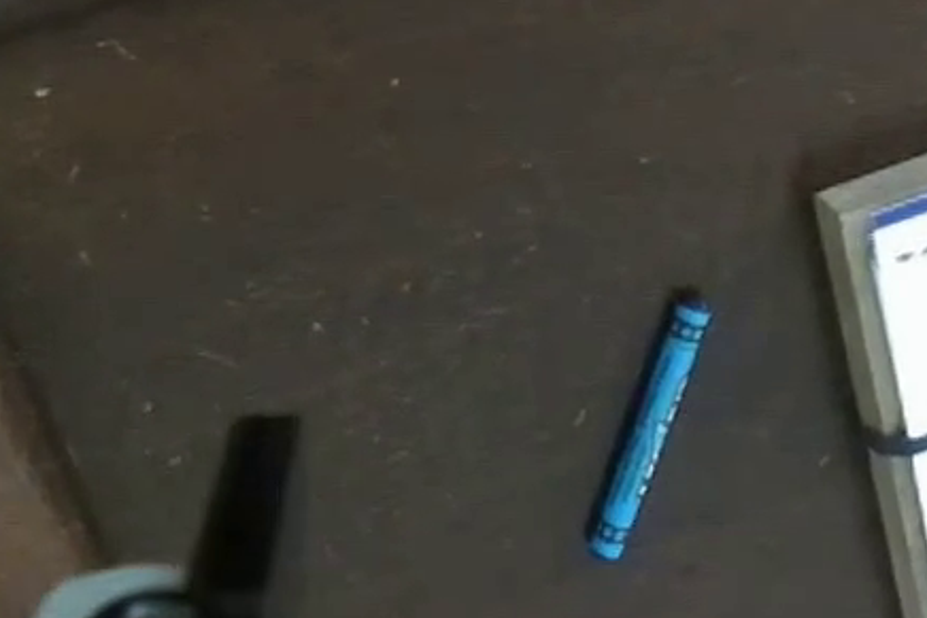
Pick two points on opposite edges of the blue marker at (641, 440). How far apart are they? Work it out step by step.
True size ≈ 7.9 cm
Edge pixels: (599, 559), (696, 291)
Apparent size = √((696 - 599)² + (559 - 291)²) = 285 px
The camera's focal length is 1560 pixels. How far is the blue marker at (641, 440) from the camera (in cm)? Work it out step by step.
Distance = focal length × true size / apparent size = 1560 × 7.9 / 285 = 43.2 cm
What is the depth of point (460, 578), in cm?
42.1
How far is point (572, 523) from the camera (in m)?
0.420
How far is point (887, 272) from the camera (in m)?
0.380
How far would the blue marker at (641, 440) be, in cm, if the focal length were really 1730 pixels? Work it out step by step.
Distance = focal length × true size / apparent size = 1730 × 7.9 / 285 = 48.0 cm
